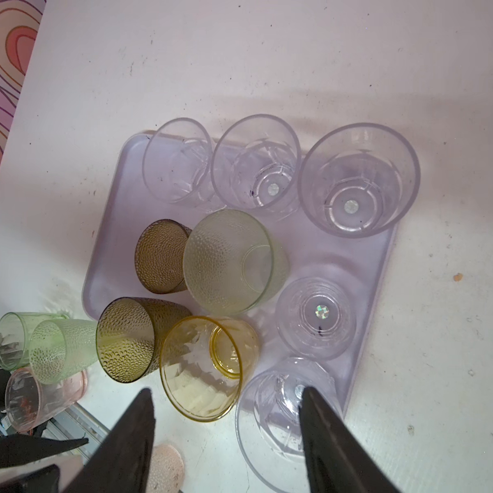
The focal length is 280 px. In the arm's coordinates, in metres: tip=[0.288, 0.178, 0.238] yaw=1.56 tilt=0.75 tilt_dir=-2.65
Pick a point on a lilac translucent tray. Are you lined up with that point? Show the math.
Lilac translucent tray: at (349, 262)
Going straight down, the gripper lands at: (305, 330)
Gap right in the picture ~ 0.047 m
Gap up in the picture ~ 0.065 m
Picture right, in the arm's axes = (cos(yaw), sin(yaw)) = (cos(1.56), sin(1.56)) = (0.011, 1.000)
Picture up, in the arm's axes = (-sin(yaw), cos(yaw)) = (-1.000, 0.011)
Move = gap right * picture right + gap up * picture up = 0.047 * (0.011, 1.000) + 0.065 * (-1.000, 0.011) = (-0.064, 0.048) m
New position = tip + move = (0.288, 0.178) + (-0.064, 0.048) = (0.224, 0.226) m
Distance to move = sqrt((-0.064)**2 + 0.048**2) = 0.080 m
Lined up (within 0.02 m)? 0.080 >= 0.02, so no
